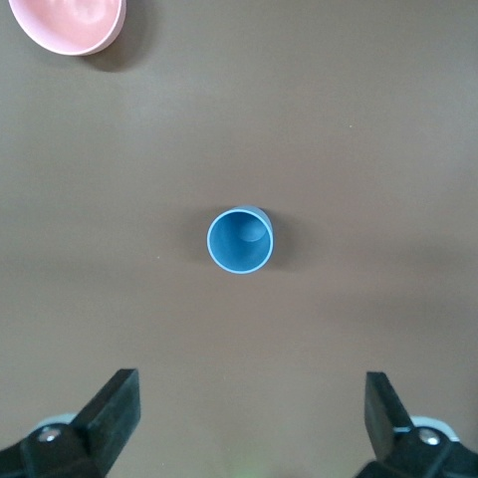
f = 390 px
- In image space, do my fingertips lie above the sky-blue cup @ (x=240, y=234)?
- no
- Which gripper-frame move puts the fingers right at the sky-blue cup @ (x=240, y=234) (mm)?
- 45 mm to the left, 22 mm up and 403 mm forward
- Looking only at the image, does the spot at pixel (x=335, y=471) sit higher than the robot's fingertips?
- no
